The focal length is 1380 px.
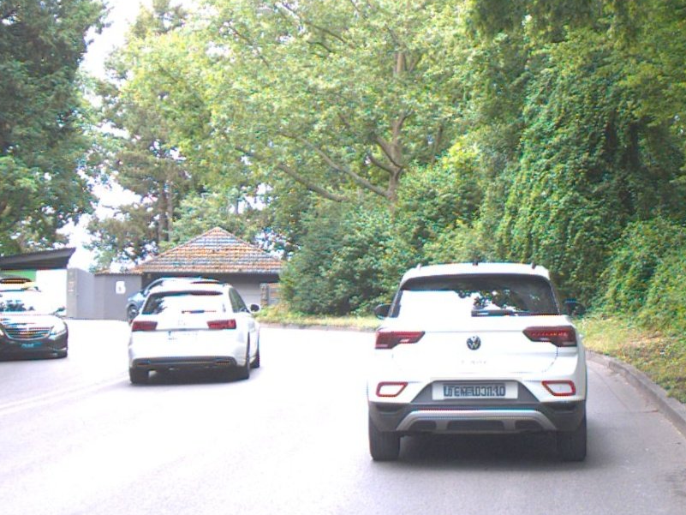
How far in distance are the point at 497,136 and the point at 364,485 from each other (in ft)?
81.4

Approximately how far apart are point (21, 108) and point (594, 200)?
12.1m

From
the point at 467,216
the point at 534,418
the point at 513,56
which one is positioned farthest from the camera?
the point at 467,216

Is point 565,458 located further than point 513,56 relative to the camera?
No

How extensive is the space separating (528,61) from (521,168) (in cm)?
245

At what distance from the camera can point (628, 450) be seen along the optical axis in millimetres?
11648

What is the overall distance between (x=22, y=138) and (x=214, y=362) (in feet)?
31.1

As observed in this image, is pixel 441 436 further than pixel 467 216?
No

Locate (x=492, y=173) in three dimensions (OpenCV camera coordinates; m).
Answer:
(3.63, -1.96, 33.78)

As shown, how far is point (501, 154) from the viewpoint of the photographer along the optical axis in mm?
33615

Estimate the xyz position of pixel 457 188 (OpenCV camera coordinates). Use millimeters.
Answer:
(3198, -1826, 38696)

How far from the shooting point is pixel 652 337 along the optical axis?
24.2m

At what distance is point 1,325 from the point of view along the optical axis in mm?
29977

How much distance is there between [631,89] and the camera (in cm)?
2866

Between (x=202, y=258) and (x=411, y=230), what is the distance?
70.2ft

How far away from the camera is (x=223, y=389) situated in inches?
763

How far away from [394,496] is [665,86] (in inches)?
708

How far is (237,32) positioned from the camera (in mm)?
44399

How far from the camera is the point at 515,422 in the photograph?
10175 mm

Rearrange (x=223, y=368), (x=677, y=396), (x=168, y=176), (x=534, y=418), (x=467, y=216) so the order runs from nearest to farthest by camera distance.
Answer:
1. (x=534, y=418)
2. (x=677, y=396)
3. (x=223, y=368)
4. (x=467, y=216)
5. (x=168, y=176)

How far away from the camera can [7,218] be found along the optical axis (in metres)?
66.1

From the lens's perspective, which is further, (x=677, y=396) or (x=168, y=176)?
(x=168, y=176)

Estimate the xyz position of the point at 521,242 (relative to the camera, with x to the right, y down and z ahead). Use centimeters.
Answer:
(400, -32, 3118)
